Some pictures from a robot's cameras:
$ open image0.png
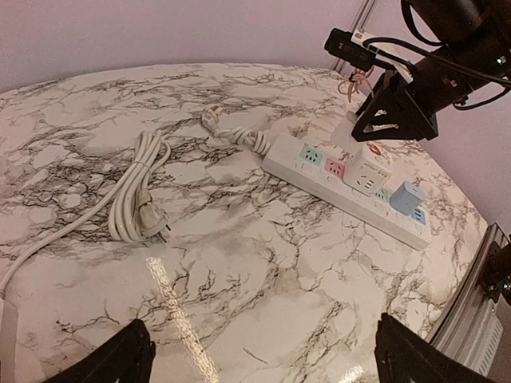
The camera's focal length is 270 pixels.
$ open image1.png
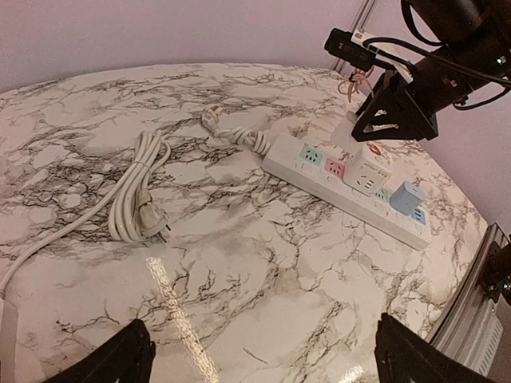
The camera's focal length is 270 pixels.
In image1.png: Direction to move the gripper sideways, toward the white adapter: right.
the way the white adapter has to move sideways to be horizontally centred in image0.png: left.
